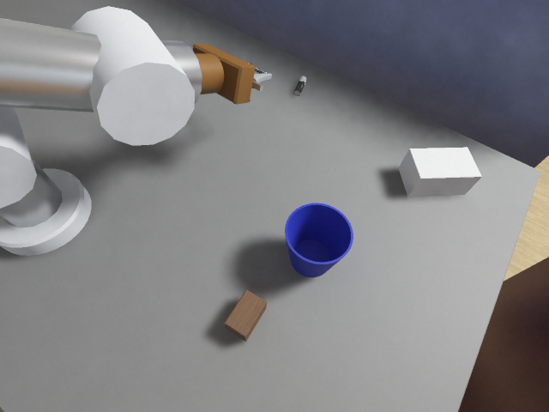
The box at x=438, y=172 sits 53cm from the camera.
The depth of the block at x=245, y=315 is 42cm.
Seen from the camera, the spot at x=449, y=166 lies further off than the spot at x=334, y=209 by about 9cm.
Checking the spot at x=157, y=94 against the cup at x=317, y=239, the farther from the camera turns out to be the cup at x=317, y=239.
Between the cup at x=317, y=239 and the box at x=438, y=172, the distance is 22cm.
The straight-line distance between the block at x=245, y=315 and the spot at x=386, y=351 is 19cm.
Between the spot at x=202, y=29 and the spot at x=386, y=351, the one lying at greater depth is the spot at x=202, y=29.
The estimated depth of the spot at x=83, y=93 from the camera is 34cm.
